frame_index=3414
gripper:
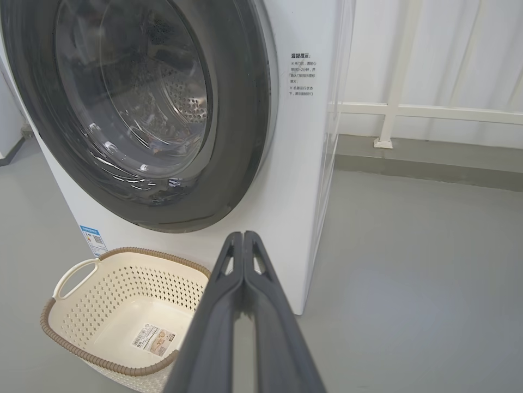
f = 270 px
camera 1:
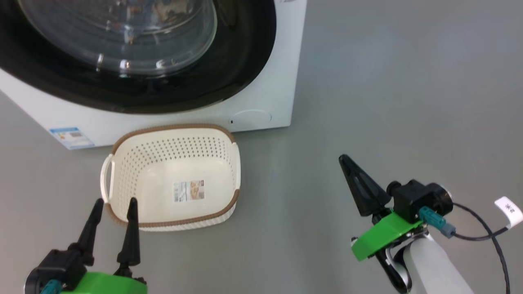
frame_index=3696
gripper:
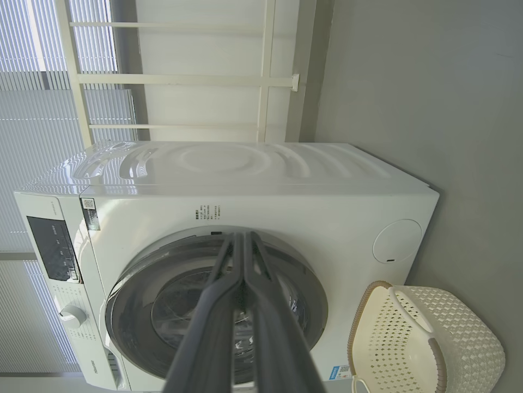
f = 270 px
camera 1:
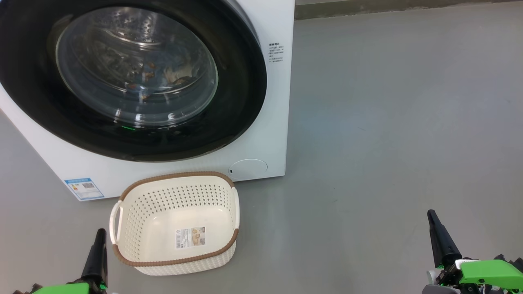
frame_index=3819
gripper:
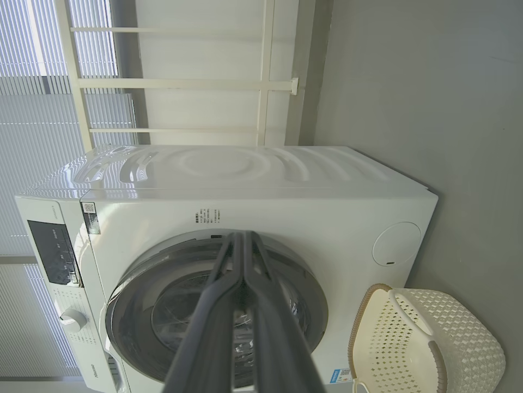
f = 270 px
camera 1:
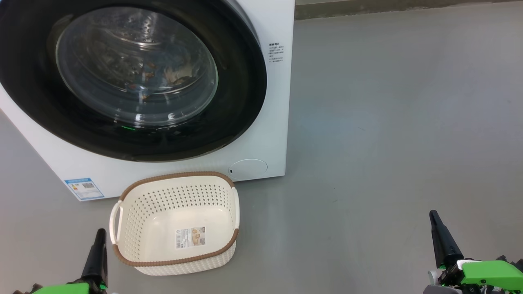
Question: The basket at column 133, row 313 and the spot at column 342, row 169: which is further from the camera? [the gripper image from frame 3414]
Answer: The spot at column 342, row 169

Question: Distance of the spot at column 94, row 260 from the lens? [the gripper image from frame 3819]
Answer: Roughly 40.6 centimeters

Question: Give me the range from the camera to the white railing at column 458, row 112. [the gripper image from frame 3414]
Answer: Roughly 96.9 centimeters

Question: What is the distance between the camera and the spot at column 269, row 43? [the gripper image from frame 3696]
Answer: Roughly 104.7 centimeters

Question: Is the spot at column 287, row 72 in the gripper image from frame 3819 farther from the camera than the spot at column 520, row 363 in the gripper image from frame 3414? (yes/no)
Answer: Yes

